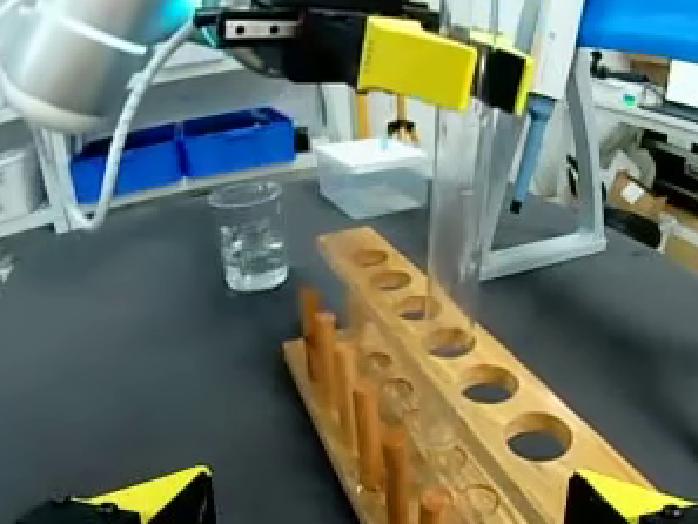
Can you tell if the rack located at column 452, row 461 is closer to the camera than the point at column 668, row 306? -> yes
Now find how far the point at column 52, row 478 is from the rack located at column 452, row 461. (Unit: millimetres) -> 231 millimetres
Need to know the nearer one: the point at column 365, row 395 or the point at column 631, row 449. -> the point at column 365, row 395
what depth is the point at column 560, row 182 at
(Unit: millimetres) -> 2810 millimetres
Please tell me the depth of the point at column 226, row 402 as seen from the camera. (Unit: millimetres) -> 297 millimetres
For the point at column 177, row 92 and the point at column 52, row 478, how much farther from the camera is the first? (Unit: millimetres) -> 1878 millimetres
